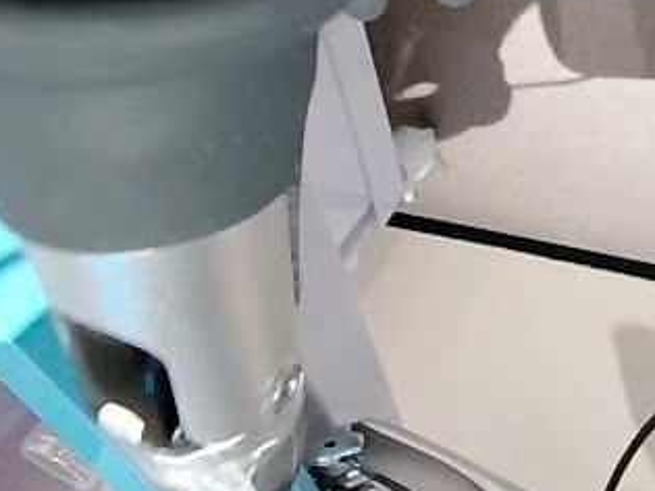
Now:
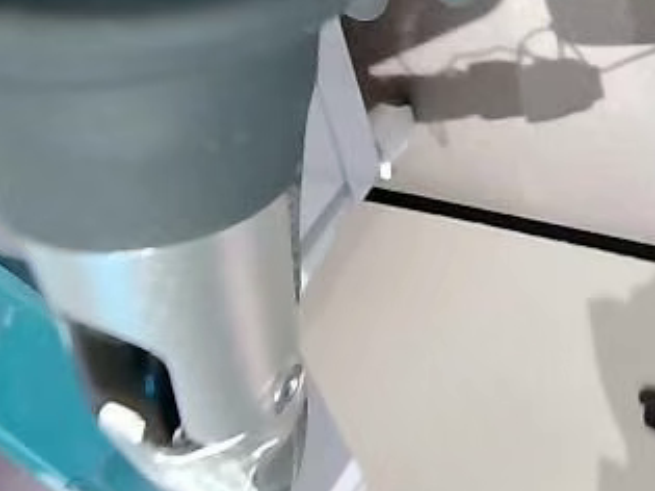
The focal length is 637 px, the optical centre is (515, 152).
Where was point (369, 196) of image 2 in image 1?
[392, 221]
